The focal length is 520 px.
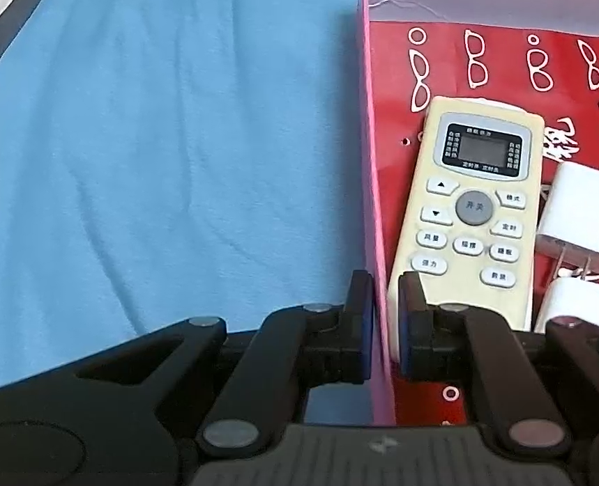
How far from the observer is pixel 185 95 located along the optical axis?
0.286 metres

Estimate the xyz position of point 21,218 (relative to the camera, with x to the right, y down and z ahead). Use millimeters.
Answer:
(-155, -8, 260)

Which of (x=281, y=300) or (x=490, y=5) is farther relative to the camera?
(x=490, y=5)

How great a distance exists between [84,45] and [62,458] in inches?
12.55

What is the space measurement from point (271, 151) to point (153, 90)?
0.086 metres

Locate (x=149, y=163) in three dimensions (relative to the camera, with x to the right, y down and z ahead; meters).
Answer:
(-0.080, -0.040, 0.268)

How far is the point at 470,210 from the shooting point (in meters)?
0.204

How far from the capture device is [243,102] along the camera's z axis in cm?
28.2

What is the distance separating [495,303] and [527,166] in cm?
6.2

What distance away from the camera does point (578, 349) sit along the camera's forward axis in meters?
0.079

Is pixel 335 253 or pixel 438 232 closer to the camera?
pixel 438 232

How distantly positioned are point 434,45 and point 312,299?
15.5 cm

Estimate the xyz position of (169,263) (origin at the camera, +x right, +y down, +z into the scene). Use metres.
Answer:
(-0.062, 0.011, 0.245)

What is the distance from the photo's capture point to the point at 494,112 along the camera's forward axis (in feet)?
0.723

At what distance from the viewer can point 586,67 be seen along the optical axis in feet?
0.836

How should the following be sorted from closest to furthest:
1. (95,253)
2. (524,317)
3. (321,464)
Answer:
(321,464) → (524,317) → (95,253)

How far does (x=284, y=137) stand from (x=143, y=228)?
0.284 ft

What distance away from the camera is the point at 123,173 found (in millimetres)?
267

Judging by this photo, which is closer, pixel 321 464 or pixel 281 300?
pixel 321 464

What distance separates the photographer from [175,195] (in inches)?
10.22

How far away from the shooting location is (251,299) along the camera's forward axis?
23.4 cm

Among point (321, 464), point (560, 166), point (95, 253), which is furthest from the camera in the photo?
point (95, 253)

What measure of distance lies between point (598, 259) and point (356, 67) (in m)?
0.170
